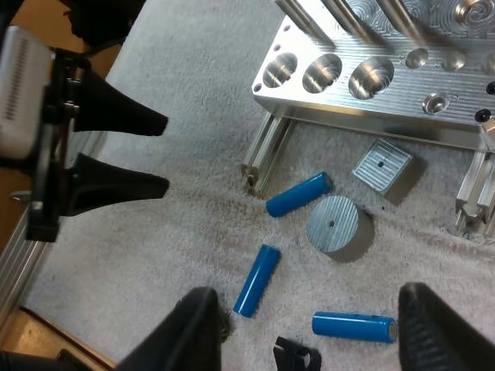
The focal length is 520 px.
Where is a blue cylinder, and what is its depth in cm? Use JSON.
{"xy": [269, 255], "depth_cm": 47.2}
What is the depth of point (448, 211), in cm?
40.8
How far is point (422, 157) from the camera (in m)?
0.44
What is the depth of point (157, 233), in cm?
59.4
